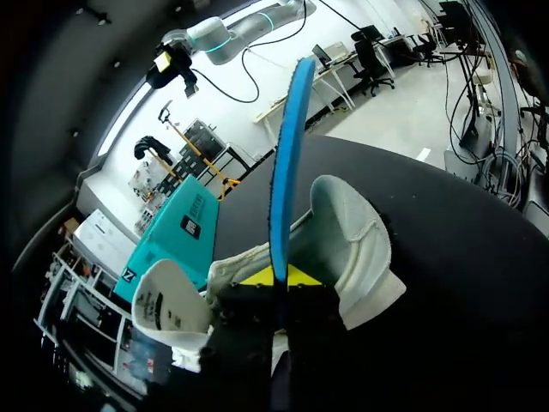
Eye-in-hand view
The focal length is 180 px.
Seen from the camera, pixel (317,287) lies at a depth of 8 cm.
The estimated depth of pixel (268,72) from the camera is 251 cm.
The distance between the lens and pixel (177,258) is 29 cm.
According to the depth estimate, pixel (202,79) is 227 cm from the camera.
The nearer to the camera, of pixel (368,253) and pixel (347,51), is pixel (368,253).
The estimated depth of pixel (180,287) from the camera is 11 cm.
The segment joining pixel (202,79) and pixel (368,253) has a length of 324 cm.
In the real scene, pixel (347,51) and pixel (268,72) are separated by 189 cm, point to point.
